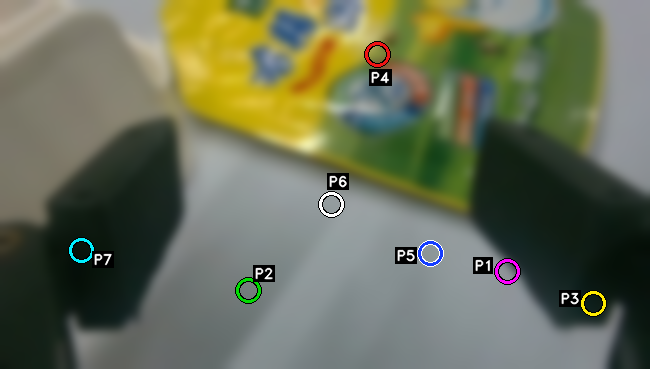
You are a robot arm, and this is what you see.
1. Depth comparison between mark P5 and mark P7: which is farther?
mark P5
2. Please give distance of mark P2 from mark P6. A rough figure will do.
45 millimetres
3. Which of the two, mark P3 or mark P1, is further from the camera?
mark P1
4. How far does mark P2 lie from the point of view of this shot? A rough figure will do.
152 millimetres
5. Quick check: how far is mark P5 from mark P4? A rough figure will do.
92 millimetres
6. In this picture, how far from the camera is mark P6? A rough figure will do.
170 millimetres
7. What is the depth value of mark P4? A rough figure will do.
194 millimetres
